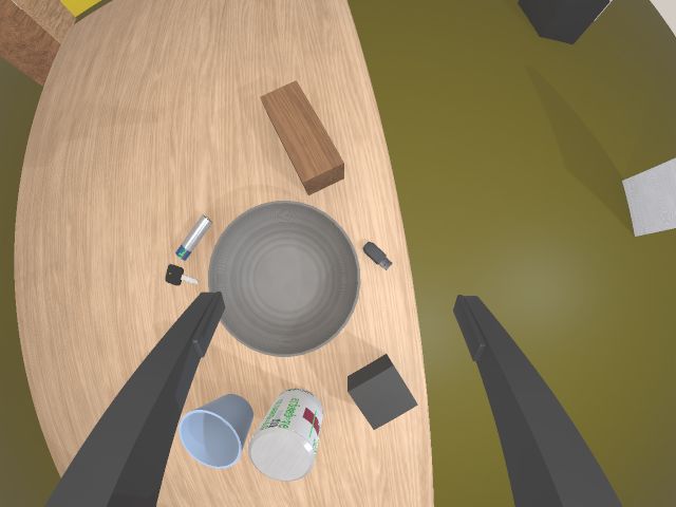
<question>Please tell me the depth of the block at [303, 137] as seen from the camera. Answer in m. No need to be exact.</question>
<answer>0.34 m.</answer>
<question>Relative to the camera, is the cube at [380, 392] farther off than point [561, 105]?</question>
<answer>No.</answer>
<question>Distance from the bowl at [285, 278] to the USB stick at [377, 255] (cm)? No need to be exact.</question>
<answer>12 cm.</answer>
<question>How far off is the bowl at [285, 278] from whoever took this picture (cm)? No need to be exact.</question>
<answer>37 cm.</answer>
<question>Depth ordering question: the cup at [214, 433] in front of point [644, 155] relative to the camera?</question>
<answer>Yes.</answer>
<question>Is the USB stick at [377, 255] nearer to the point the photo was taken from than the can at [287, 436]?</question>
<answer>No.</answer>
